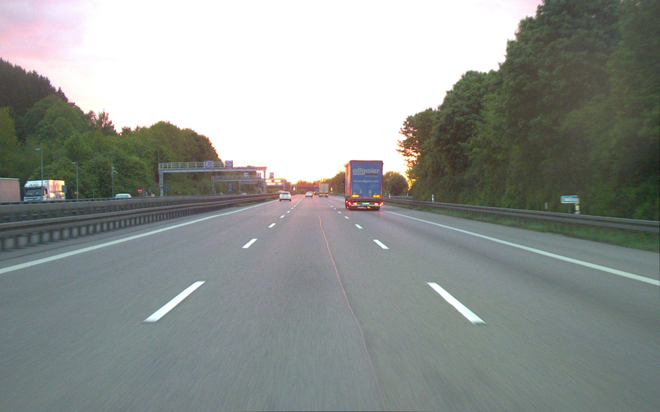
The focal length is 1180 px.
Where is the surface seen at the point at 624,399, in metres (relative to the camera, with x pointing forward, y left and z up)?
(8.89, -2.24, -1.48)

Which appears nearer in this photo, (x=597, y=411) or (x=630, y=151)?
(x=597, y=411)

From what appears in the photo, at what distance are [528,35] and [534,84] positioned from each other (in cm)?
923

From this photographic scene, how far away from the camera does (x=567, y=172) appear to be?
6156 centimetres

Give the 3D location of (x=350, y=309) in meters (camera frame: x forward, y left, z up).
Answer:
(15.30, -0.29, -1.39)

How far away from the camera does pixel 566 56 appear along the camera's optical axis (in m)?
61.7

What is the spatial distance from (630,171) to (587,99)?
16.0 meters

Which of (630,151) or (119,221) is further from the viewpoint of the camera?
(630,151)

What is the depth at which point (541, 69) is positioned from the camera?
62301mm

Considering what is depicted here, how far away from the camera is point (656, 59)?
43860 mm

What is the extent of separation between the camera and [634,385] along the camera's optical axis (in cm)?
958

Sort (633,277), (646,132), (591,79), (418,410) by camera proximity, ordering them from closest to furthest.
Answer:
(418,410) → (633,277) → (646,132) → (591,79)

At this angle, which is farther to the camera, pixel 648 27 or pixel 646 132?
pixel 646 132

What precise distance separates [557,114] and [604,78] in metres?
3.24

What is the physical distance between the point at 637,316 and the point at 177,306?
5.87m

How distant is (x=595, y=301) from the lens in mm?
16635

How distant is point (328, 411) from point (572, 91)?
54268 mm

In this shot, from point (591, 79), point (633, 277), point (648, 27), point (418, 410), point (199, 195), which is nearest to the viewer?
point (418, 410)

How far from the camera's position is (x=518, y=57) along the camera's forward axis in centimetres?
6348

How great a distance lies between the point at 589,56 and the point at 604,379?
52230 mm

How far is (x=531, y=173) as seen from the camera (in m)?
75.8

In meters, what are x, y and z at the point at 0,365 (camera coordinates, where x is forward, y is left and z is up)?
(10.22, 2.84, -1.42)

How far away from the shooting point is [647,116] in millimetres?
51435
